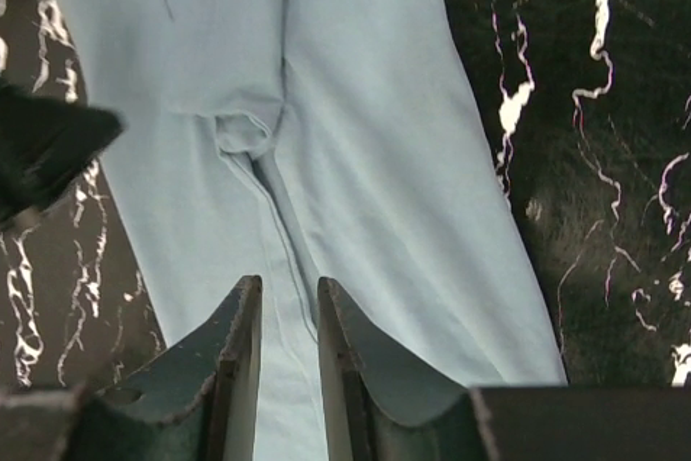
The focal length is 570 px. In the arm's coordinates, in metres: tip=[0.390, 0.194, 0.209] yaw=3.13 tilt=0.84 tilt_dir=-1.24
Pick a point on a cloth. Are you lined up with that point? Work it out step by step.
Cloth: pixel (251, 5)
Going straight down, the gripper lands at: (410, 218)
Error right in the image ≈ -0.099 m
Error up in the image ≈ 0.130 m
Image right, in the arm's axes = (cos(yaw), sin(yaw)) = (cos(3.13), sin(3.13)) = (-1.000, 0.012)
Image up, in the arm's axes = (-sin(yaw), cos(yaw)) = (-0.012, -1.000)
Move = error right × image right + error up × image up = -0.099 × (-1.000, 0.012) + 0.130 × (-0.012, -1.000) = (0.097, -0.131) m
Target = tip + move = (0.390, 0.194) + (0.097, -0.131) = (0.487, 0.063) m
Length of the move = √(0.097² + (-0.131)²) = 0.163 m
Lined up (within 0.02 m)? 0.163 ≥ 0.02, so no
